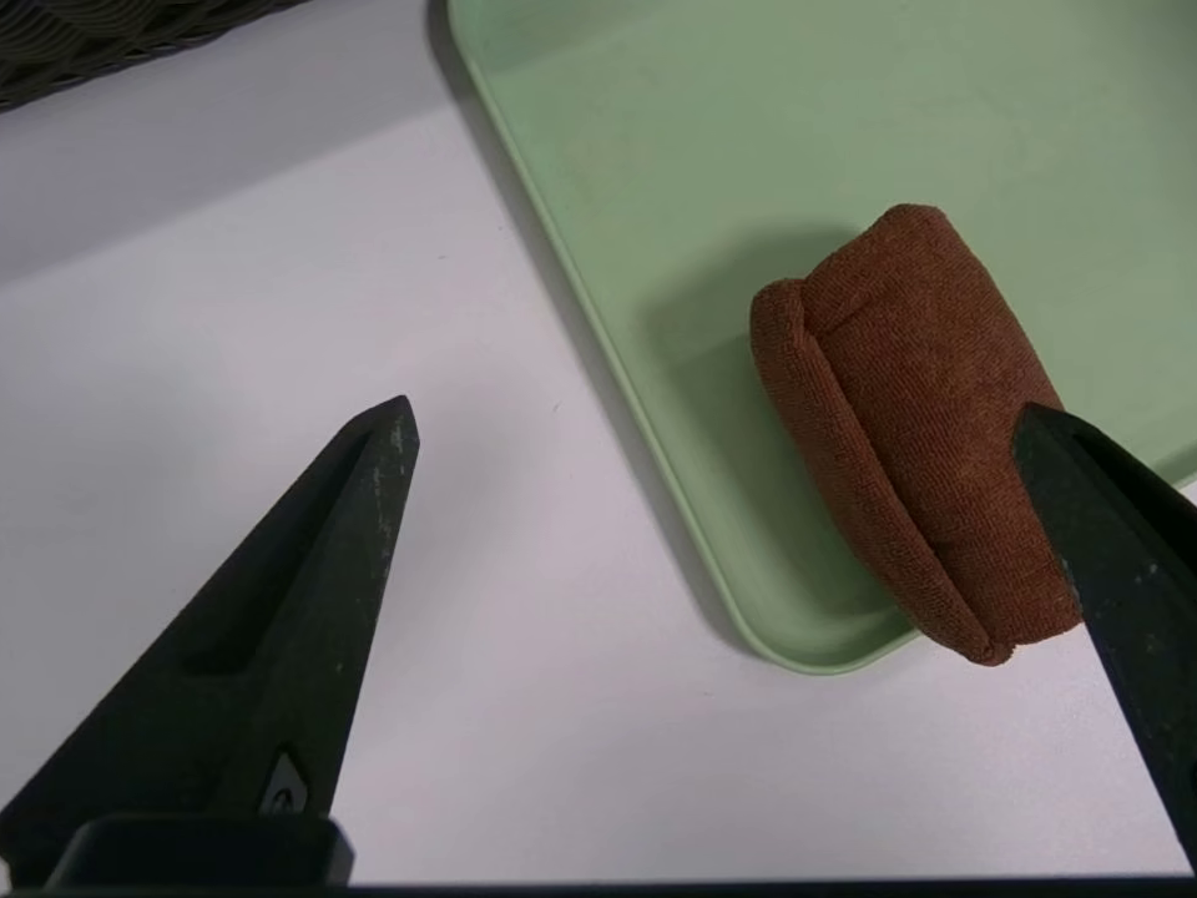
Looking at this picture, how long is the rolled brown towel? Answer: 0.12 m
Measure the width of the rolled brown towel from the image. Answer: 0.07 m
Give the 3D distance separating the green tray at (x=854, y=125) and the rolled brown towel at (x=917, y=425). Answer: 0.13 m
